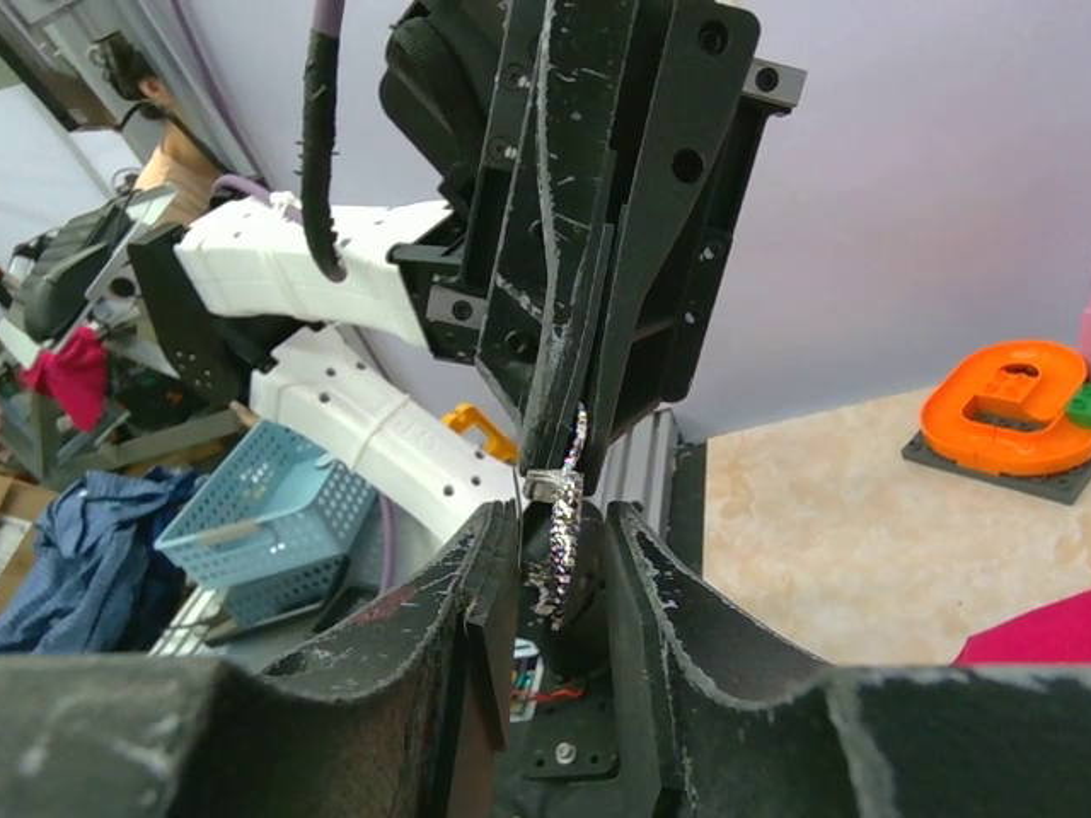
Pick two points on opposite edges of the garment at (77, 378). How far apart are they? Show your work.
Physical size: about 21.1 cm
Opposite edges: (57, 401), (103, 350)
Apparent size = sqrt((103 - 57)^2 + (401 - 350)^2) = 69 px
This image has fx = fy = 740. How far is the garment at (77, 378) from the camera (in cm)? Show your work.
Depth = focal length * physical size / apparent size = 740 * 21.1 / 69 = 226.3 cm
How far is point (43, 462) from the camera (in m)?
2.956
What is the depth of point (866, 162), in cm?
61.6
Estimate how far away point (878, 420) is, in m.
0.652
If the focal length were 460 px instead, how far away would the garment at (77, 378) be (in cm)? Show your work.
Depth = focal length * physical size / apparent size = 460 * 21.1 / 69 = 140.7 cm
